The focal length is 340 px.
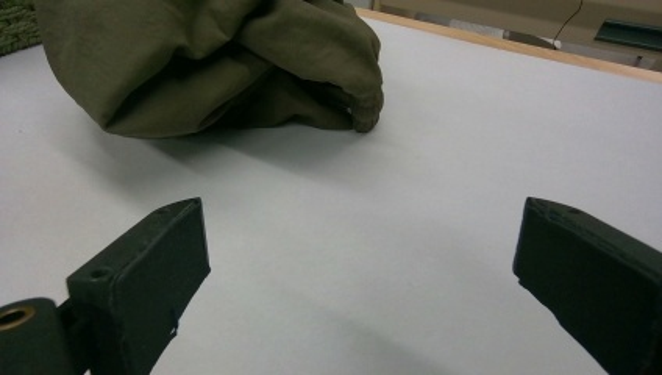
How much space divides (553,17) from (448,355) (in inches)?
52.81

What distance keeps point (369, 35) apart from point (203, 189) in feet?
0.419

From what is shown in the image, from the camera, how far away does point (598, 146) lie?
9.27 inches

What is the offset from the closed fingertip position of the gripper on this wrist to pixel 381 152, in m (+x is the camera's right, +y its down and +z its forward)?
(0.025, -0.029, 0.111)

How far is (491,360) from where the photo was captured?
0.429 feet

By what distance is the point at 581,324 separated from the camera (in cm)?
7.4

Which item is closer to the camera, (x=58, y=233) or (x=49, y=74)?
(x=58, y=233)

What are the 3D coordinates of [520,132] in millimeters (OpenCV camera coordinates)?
(138, -40, 245)

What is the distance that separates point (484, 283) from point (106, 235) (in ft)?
0.604

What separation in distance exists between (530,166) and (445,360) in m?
0.145

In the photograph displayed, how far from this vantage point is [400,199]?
0.633 feet

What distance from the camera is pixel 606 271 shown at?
2.64 inches

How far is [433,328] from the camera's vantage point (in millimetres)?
139

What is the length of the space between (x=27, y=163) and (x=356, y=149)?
0.203 metres

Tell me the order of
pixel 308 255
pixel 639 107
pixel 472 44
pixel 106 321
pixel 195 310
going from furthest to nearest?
pixel 472 44, pixel 639 107, pixel 308 255, pixel 195 310, pixel 106 321

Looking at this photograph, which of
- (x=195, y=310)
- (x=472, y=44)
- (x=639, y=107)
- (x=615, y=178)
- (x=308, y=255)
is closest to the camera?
(x=195, y=310)

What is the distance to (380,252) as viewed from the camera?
167 mm

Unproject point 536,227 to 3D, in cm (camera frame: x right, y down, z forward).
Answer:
(5.1, 1.0, 8.3)

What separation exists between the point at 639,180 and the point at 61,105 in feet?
1.314

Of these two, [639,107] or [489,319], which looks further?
[639,107]

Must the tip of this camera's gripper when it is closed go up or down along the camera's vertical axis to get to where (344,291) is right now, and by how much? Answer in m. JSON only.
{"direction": "down", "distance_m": 0.040}

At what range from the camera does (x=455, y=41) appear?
0.367m

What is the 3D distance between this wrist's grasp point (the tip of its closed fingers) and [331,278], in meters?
0.056

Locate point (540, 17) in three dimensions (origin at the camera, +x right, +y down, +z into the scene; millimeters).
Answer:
(706, -567, 1129)

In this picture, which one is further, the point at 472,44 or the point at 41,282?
the point at 472,44

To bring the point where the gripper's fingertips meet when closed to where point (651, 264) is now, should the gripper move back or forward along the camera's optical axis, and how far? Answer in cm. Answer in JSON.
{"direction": "back", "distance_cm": 5.1}

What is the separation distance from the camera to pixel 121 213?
0.179 m
